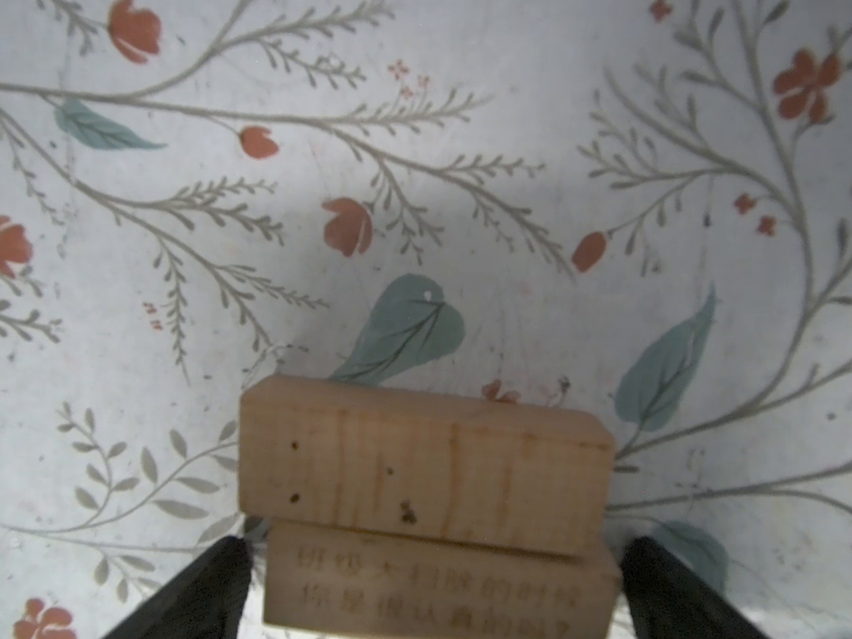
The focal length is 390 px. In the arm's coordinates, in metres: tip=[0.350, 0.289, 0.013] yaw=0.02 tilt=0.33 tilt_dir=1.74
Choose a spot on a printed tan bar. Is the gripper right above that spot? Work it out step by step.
Printed tan bar: at (455, 469)
Where the gripper would land: (433, 558)
Error right in the picture ≈ 0.005 m
Error up in the picture ≈ 0.028 m
Picture right, in the arm's axes = (cos(yaw), sin(yaw)) = (cos(0.02), sin(0.02)) = (1.000, 0.020)
Picture up, in the arm's axes = (-sin(yaw), cos(yaw)) = (-0.020, 1.000)
Move = error right × picture right + error up × picture up = 0.005 × (1.000, 0.020) + 0.028 × (-0.020, 1.000) = (0.004, 0.028) m
Goal = tip + move = (0.350, 0.289) + (0.004, 0.028) = (0.354, 0.317) m
Length of the move = √(0.004² + 0.028²) = 0.028 m
Lined up (within 0.02 m)? 0.028 ≥ 0.02, so no
